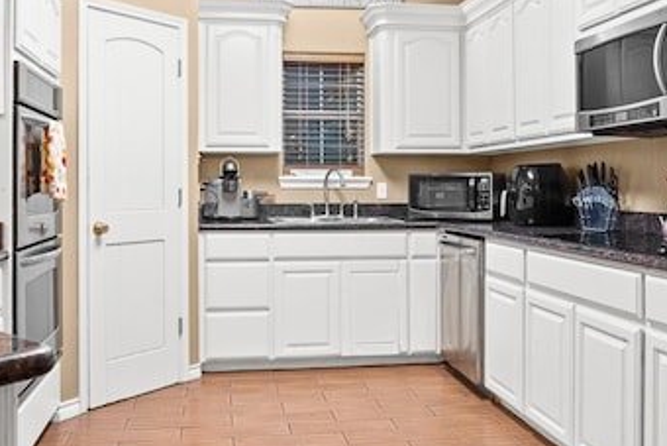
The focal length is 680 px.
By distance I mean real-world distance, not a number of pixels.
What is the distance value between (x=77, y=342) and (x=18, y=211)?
0.98m

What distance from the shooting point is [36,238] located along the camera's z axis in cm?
281

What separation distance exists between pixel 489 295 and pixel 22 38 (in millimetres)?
2498

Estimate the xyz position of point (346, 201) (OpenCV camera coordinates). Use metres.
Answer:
(0.09, -0.16, 4.84)

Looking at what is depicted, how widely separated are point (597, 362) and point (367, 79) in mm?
2867

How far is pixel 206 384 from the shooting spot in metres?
3.89

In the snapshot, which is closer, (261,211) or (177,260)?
(177,260)

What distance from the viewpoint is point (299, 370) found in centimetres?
418

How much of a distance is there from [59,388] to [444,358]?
2221mm

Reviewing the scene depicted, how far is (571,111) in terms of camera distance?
332cm

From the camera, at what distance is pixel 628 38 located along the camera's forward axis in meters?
2.69

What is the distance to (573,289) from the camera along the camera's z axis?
2.70m

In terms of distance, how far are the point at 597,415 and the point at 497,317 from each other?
941 mm

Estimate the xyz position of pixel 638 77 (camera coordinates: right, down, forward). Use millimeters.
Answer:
(1153, -554, 2626)

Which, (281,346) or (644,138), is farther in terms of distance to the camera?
(281,346)

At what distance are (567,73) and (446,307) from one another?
1533 mm

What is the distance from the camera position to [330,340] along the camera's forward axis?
417 centimetres

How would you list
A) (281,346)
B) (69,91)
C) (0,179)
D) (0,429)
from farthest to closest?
(281,346)
(69,91)
(0,179)
(0,429)

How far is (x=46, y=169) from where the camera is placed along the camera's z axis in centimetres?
283

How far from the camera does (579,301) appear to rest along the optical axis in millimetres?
2673

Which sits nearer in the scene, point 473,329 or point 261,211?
point 473,329

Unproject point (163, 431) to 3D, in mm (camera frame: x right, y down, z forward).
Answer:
(-784, 954, 3129)

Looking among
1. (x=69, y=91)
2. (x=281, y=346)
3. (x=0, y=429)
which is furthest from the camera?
(x=281, y=346)
